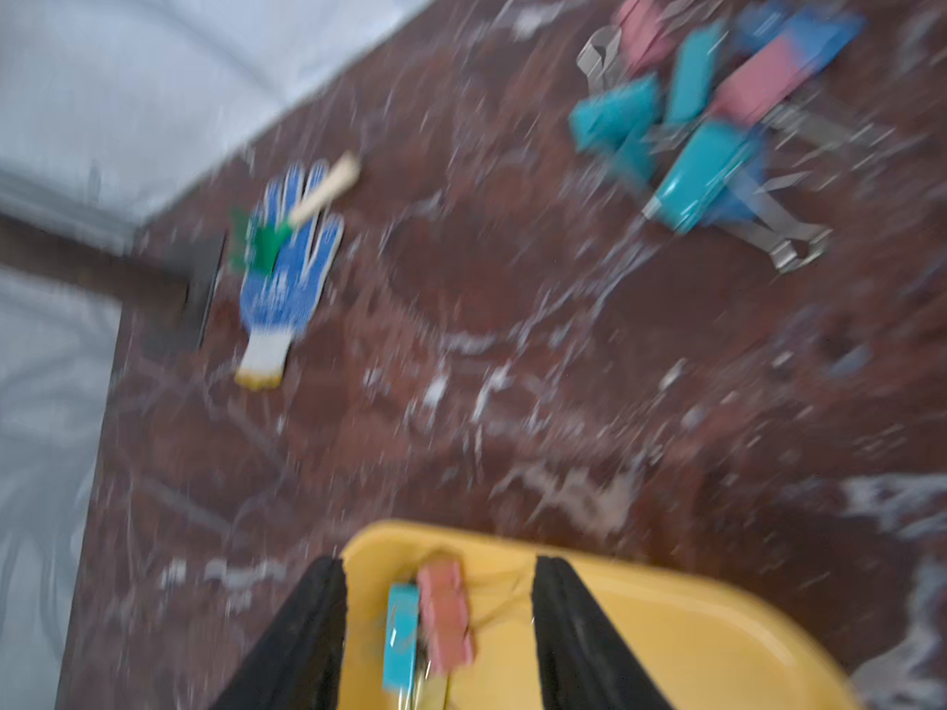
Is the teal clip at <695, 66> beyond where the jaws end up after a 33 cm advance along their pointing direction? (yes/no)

no

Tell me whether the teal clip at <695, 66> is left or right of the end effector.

right

